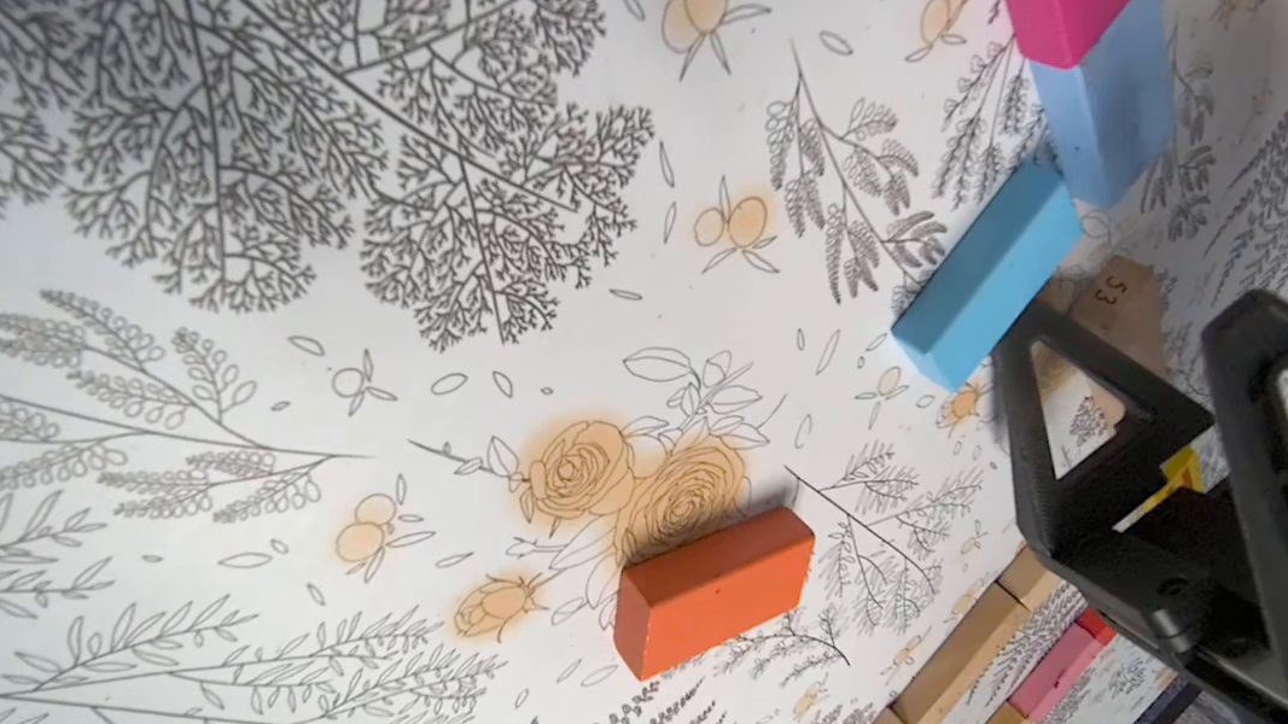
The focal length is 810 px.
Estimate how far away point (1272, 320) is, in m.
0.161
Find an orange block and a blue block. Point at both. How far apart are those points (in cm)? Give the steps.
Orange block: at (722, 583), depth ≈ 22.5 cm
Blue block: at (1020, 237), depth ≈ 22.5 cm
Offset across the image ≈ 12.2 cm
Depth offset = 22.5 - 22.5 = 0.0 cm
Distance = √(offset across the image² + depth offset²) = √(12.2² + 0.0²) = 12.2 cm
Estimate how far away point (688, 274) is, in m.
0.182
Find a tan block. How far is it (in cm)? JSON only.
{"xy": [988, 629], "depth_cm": 37.5}
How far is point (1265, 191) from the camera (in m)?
0.324
